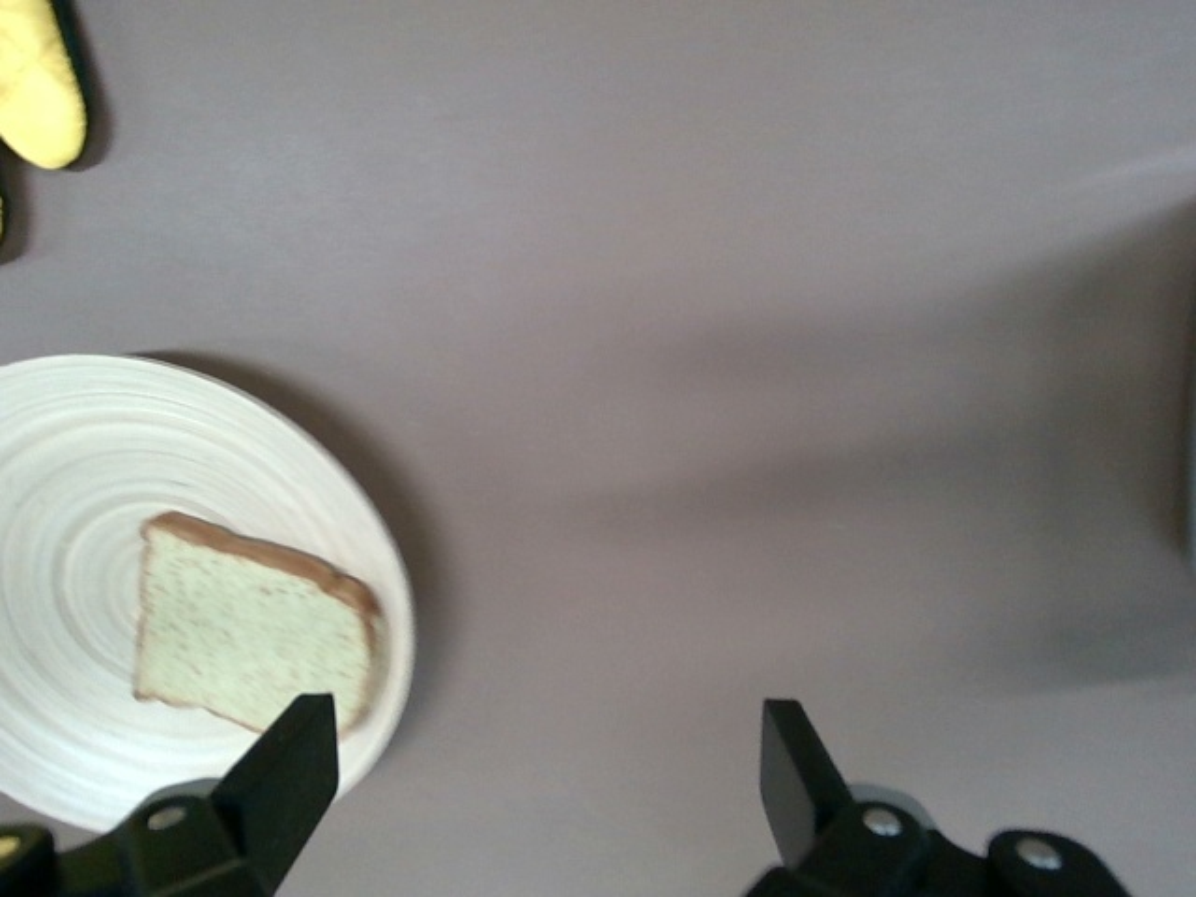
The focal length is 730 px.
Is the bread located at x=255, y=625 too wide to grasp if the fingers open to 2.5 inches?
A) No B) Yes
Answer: B) Yes
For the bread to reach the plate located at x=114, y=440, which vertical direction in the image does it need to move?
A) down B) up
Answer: B) up
